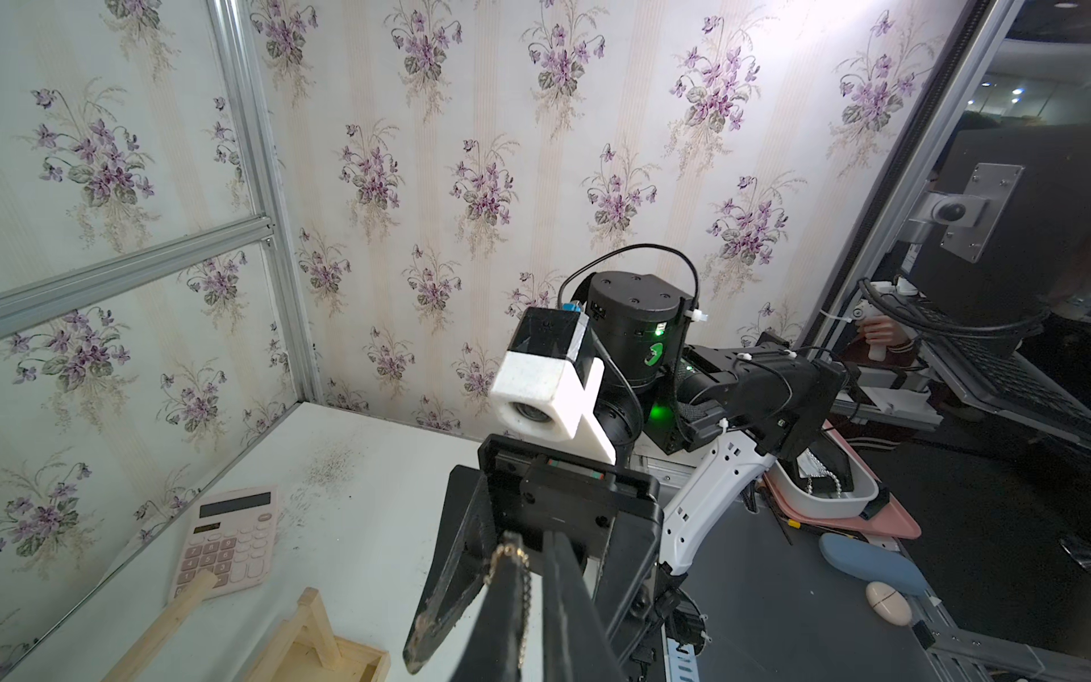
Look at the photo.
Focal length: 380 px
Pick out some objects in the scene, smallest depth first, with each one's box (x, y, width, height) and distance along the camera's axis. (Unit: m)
- pink calculator: [168, 486, 109, 115]; 0.596 m
- beige computer mouse: [865, 581, 47, 45]; 0.627 m
- white plastic container: [769, 453, 109, 66]; 0.731 m
- pink tray: [764, 430, 158, 109]; 0.761 m

